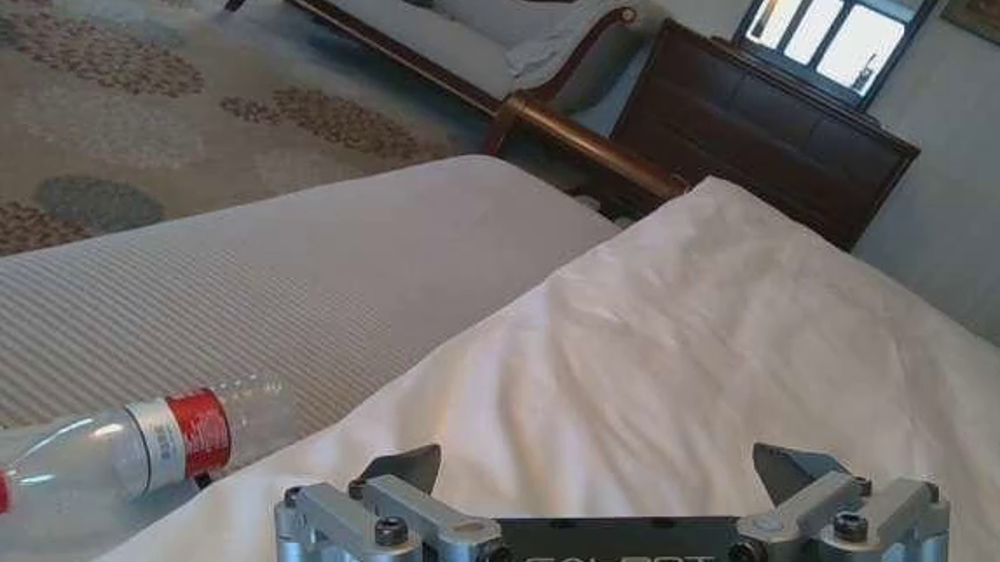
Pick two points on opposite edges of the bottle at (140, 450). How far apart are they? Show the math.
True span ≈ 5.8 cm
Opposite edges: (123, 409), (157, 488)
Apparent span = √((157 − 123)² + (488 − 409)²) = 86 px
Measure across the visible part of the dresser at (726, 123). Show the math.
True span ≈ 113.6 cm
Opposite edges: (640, 78), (881, 204)
Apparent span = √((881 − 640)² + (204 − 78)²) = 272 px
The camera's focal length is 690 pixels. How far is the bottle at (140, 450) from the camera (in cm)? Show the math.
Depth = focal length × true span ÷ apparent span = 690 × 5.8 ÷ 86 = 46.5 cm
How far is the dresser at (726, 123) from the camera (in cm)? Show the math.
Depth = focal length × true span ÷ apparent span = 690 × 113.6 ÷ 272 = 288.2 cm
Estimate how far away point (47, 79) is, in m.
1.861
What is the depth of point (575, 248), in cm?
132.2
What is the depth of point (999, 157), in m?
3.029
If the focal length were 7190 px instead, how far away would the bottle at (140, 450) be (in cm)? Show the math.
Depth = focal length × true span ÷ apparent span = 7190 × 5.8 ÷ 86 = 484.9 cm
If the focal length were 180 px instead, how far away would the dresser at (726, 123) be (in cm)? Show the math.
Depth = focal length × true span ÷ apparent span = 180 × 113.6 ÷ 272 = 75.2 cm
